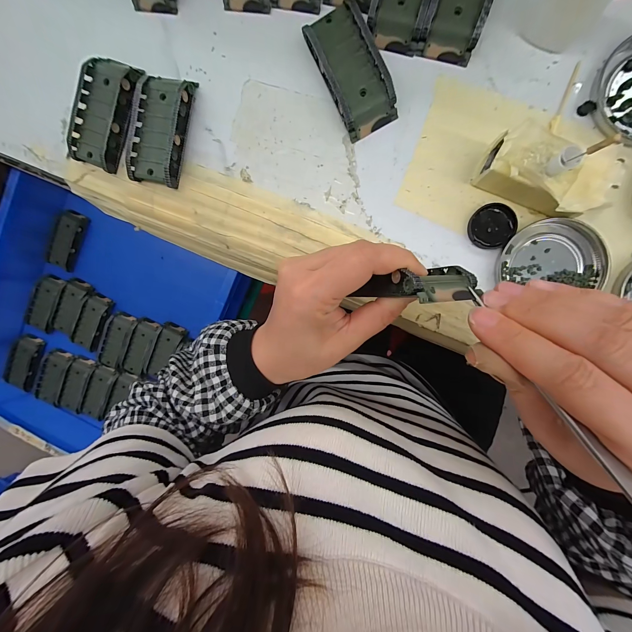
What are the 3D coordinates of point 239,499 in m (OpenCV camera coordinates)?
(-0.040, 0.095, 0.141)

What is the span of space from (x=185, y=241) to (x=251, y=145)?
11.0 centimetres

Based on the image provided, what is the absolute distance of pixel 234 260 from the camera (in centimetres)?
26.3

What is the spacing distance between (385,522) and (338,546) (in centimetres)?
3.0

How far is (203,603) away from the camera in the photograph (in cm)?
10.8

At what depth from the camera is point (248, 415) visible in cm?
20.9

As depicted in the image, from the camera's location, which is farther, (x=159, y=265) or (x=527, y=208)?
(x=159, y=265)

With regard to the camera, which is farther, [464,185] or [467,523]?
[464,185]

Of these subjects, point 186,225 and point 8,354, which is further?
point 8,354

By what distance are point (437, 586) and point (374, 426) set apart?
8.4 cm

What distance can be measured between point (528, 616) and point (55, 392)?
653mm

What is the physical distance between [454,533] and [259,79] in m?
0.366

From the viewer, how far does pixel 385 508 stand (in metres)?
0.157

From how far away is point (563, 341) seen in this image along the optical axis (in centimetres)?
11.1

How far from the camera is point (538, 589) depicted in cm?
13.8

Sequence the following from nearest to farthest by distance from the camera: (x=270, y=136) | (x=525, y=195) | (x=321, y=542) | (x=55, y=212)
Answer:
(x=321, y=542) → (x=525, y=195) → (x=270, y=136) → (x=55, y=212)

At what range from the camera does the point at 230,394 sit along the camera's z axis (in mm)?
204

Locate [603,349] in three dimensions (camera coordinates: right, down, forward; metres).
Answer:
(0.108, 0.012, 0.103)

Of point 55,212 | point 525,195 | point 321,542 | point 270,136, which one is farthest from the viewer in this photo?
point 55,212

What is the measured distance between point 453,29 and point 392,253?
212 millimetres

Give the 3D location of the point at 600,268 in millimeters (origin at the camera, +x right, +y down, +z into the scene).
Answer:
(228, -38, 218)

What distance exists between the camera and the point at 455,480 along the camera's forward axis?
0.583ft

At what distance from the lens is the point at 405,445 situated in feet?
0.622
